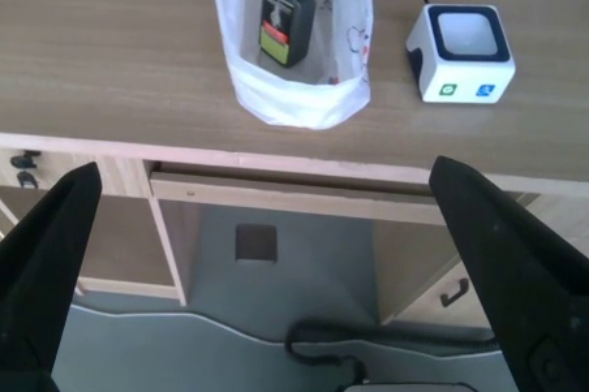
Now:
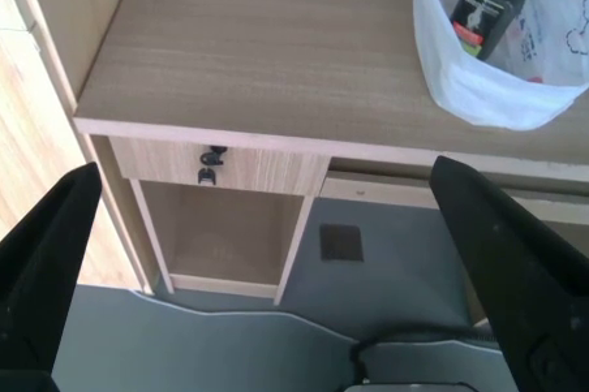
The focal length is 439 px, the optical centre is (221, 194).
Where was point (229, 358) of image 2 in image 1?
[133, 360]
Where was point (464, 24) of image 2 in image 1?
[270, 22]
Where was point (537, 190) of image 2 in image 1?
[360, 189]
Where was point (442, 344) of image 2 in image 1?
[347, 343]
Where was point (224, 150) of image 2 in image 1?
[38, 154]
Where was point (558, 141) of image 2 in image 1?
[355, 139]
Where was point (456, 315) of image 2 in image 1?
[365, 315]
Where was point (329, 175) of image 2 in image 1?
[152, 176]
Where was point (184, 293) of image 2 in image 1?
[91, 295]
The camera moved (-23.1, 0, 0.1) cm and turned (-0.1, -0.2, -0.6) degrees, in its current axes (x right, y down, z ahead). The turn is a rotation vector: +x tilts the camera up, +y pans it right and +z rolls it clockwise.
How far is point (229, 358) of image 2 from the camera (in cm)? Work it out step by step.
In image 1: (133, 360)
Lens distortion: small
With the camera's turn undone = (133, 360) rotated by (0.1, 0.2, 0.6) degrees = (133, 358)
Shift in x = 133 − 229 = -96 px
Pixels from centre = 133 − 221 = -88 px
Depth = (focal length × move right − pixels from centre × move ahead) ÷ shift = (439 × (-23.1) − (-88) × 0.1) ÷ (-96) = (-10140.9 − (-8.8)) ÷ (-96) = -10132.1 ÷ (-96) = 105.5 cm
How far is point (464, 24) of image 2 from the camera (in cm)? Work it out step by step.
In image 1: (270, 22)
Lens distortion: small
With the camera's turn undone = (270, 22) rotated by (0.1, 0.2, 0.6) degrees = (273, 22)
Shift in x = 273 − 464 = -191 px
Pixels from centre = 273 − 221 = 52 px
Depth = (focal length × move right − pixels from centre × move ahead) ÷ shift = (439 × (-23.1) − 52 × 0.1) ÷ (-191) = (-10140.9 − 5.2) ÷ (-191) = -10146.1 ÷ (-191) = 53.1 cm
